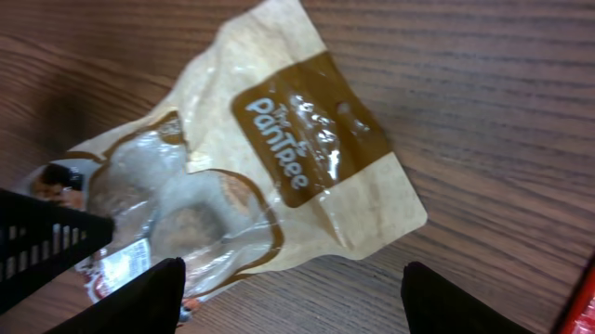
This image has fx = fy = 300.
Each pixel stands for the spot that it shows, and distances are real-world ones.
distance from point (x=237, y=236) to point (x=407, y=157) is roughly 0.11 m
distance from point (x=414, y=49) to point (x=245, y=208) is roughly 0.13 m
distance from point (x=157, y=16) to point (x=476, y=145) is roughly 0.22 m
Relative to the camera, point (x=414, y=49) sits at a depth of 0.16 m.
